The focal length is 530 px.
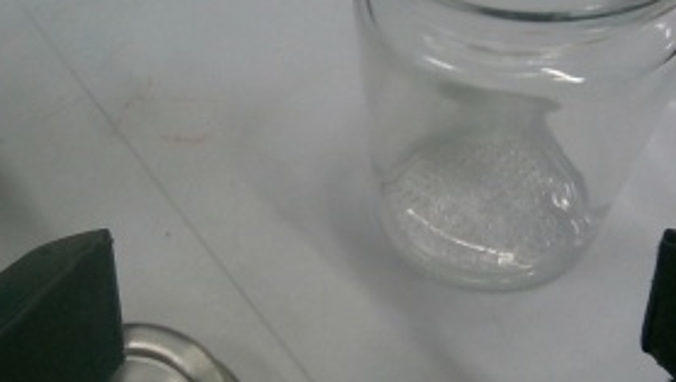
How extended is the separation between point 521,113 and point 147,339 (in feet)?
0.508

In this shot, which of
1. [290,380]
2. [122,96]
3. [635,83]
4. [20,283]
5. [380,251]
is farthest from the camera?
[122,96]

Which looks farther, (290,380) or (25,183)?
(25,183)

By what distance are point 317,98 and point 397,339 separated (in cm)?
10.8

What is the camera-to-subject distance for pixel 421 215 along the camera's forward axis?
0.594 ft

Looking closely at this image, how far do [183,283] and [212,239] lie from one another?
0.018 metres

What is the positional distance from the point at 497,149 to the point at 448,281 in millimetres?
58

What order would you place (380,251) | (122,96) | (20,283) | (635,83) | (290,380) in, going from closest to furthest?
(20,283), (290,380), (380,251), (635,83), (122,96)

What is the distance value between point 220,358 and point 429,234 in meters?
0.077

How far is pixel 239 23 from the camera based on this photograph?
0.845ft

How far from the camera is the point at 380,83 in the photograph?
0.221 m

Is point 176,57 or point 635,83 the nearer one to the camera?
point 635,83

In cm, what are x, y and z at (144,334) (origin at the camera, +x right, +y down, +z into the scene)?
(-5.7, 4.2, 15.2)

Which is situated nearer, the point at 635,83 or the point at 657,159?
the point at 657,159

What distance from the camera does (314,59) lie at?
236 millimetres

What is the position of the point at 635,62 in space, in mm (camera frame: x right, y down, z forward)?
(119, -51, 214)

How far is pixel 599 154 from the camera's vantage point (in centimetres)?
18.9

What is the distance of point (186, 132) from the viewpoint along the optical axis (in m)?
0.217

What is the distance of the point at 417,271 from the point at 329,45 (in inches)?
4.72

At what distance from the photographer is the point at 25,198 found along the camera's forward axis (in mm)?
205

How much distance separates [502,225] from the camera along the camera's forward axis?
6.92 inches

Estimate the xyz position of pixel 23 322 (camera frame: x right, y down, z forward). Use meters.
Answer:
(-0.038, 0.016, 0.062)

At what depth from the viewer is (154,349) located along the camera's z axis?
0.485 ft
